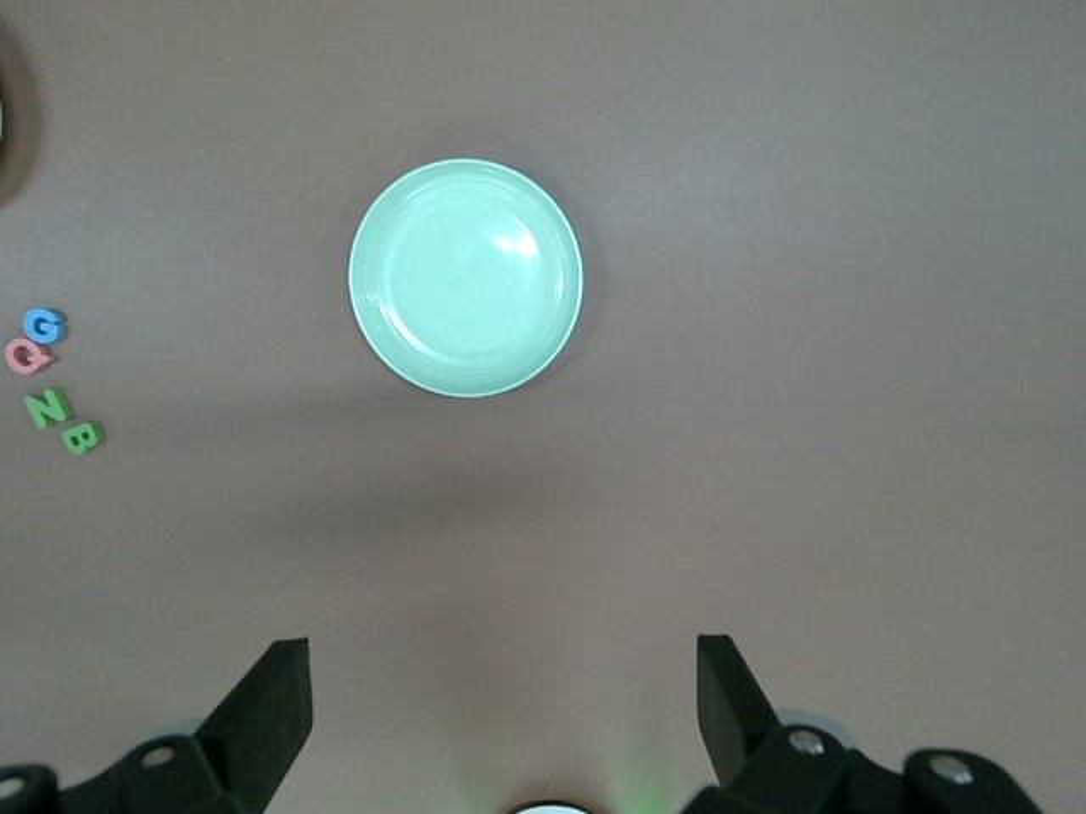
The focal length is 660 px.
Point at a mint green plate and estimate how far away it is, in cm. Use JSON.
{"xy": [465, 258], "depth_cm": 57.3}
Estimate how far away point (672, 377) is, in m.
0.59
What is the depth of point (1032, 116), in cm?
54.1
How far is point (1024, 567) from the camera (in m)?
0.62
